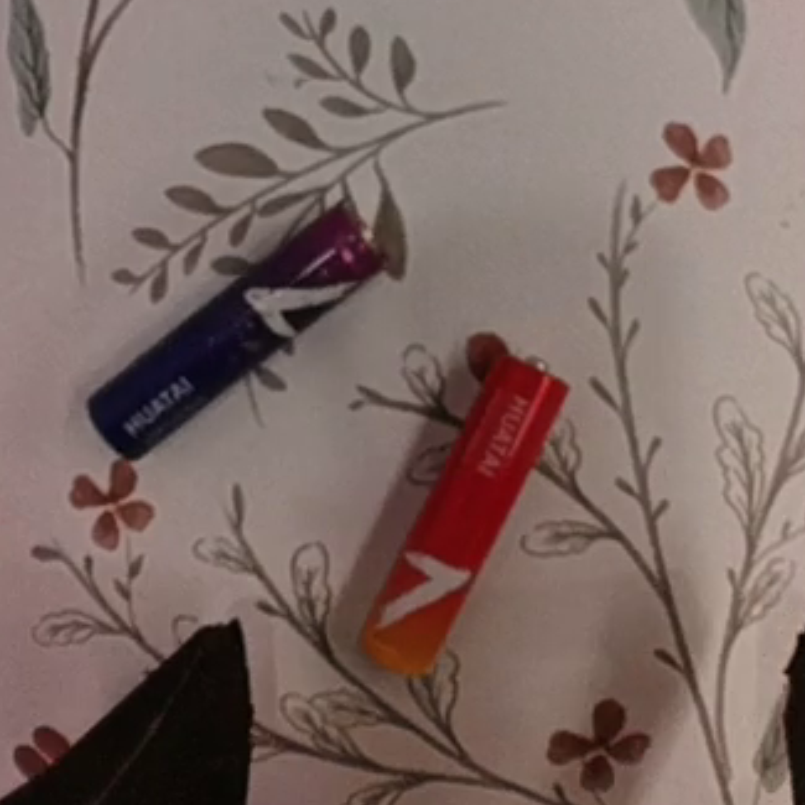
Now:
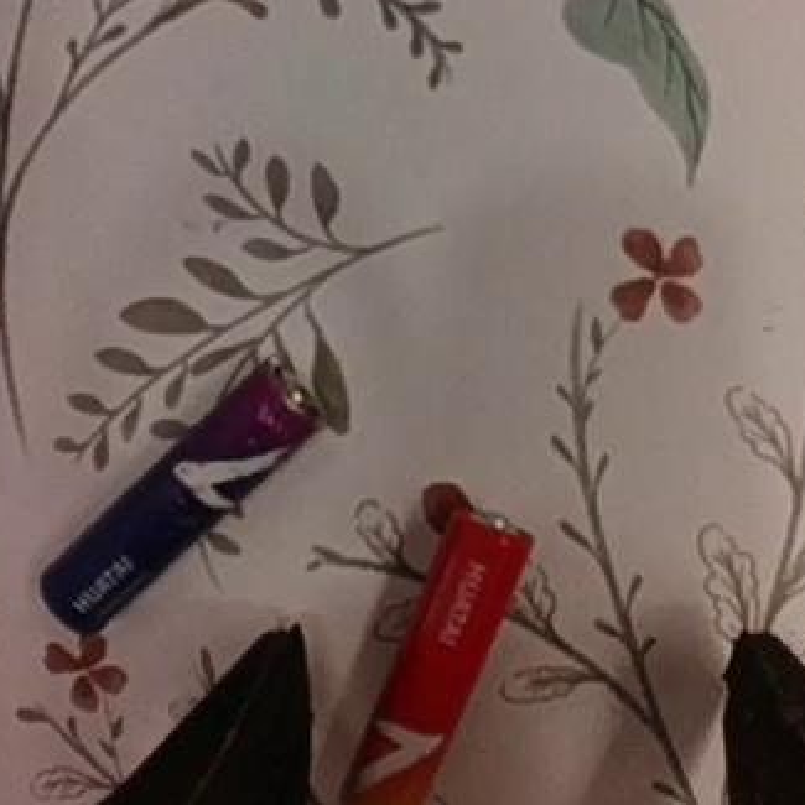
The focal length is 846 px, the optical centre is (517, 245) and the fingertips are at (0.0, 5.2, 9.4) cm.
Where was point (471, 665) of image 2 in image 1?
[503, 501]
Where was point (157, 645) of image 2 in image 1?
[189, 480]
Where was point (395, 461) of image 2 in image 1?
[444, 309]
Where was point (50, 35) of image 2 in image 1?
out of view
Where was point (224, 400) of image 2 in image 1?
[287, 241]
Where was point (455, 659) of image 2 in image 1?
[490, 491]
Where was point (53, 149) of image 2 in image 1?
[144, 3]
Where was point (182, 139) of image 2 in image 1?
[272, 4]
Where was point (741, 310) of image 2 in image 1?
[763, 205]
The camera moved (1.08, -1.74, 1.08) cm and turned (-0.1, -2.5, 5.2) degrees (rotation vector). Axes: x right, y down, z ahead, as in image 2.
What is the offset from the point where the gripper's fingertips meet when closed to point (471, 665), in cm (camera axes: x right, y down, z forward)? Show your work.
Same point in image 1: (503, 501)
Lens distortion: too large to triangulate
Estimated depth ~ 9.0 cm
Right of the camera ~ -0.5 cm
Down from the camera ~ 4.9 cm
Offset = (right, down, depth) - fingertips = (-0.5, 4.9, 9.0) - (0.0, 5.2, 9.4) = (-0.5, -0.3, -0.4) cm
Between the fingers? yes
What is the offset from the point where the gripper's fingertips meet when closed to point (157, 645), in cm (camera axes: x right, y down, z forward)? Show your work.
Same point in image 1: (189, 480)
Lens distortion: too large to triangulate
Estimated depth ~ 9.5 cm
Right of the camera ~ -4.7 cm
Down from the camera ~ 5.2 cm
Offset = (right, down, depth) - fingertips = (-4.7, 5.2, 9.5) - (0.0, 5.2, 9.4) = (-4.7, 0.0, 0.1) cm
Between the fingers? maybe
